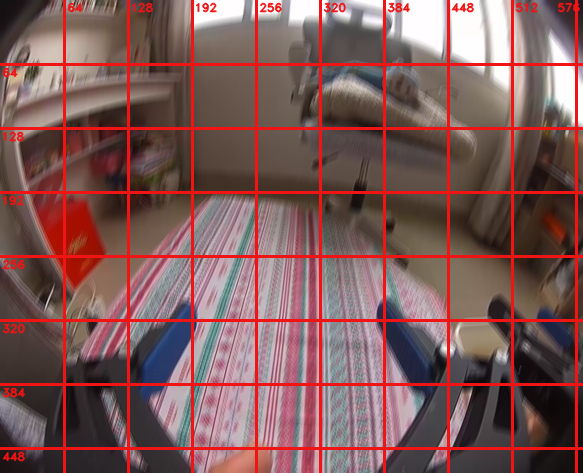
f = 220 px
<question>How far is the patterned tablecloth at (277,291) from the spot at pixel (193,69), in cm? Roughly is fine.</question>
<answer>136 centimetres.</answer>
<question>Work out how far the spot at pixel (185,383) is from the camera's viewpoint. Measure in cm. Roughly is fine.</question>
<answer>23 centimetres.</answer>
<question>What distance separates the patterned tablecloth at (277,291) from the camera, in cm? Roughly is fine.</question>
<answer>39 centimetres.</answer>
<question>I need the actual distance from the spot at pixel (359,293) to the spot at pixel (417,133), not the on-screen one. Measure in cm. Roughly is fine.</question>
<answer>45 centimetres.</answer>
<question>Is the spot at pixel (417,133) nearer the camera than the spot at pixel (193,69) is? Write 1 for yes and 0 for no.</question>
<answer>1</answer>
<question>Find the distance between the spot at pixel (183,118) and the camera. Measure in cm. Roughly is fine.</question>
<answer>109 centimetres.</answer>
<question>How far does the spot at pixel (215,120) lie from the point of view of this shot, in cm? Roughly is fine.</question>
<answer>116 centimetres.</answer>
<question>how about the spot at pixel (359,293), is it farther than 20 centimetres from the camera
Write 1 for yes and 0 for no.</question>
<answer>1</answer>
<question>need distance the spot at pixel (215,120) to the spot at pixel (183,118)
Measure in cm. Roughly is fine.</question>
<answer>20 centimetres.</answer>
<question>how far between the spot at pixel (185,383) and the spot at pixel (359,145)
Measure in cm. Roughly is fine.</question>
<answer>58 centimetres.</answer>
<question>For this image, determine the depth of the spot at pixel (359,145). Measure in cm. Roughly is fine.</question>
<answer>49 centimetres.</answer>
